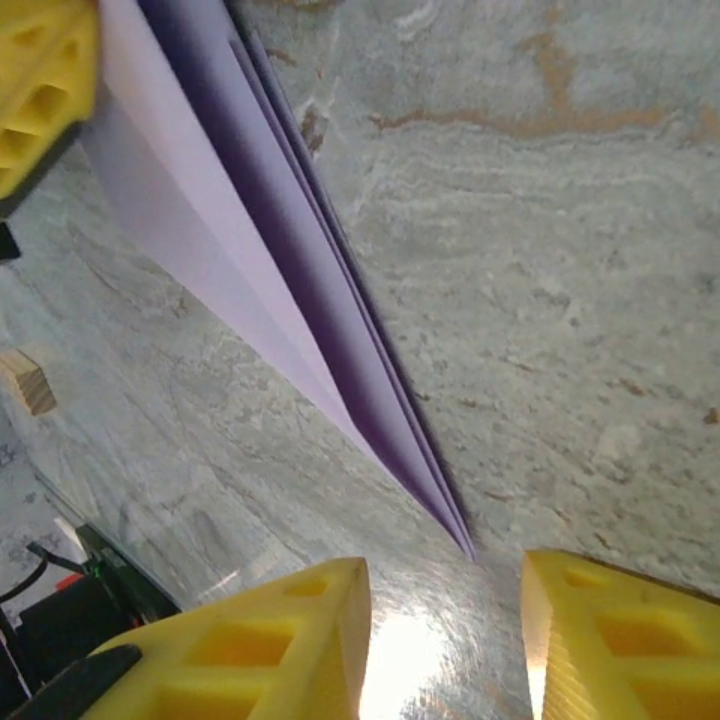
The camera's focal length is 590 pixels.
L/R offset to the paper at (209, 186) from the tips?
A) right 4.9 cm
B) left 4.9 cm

B

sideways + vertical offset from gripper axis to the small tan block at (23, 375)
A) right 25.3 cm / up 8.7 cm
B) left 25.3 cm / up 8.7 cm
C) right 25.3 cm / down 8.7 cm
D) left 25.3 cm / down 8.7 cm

D

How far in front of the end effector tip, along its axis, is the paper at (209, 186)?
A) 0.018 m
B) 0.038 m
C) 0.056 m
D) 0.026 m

C

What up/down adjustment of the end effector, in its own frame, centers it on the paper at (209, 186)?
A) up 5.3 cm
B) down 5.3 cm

A

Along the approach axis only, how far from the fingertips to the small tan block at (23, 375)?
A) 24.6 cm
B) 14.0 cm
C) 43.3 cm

A

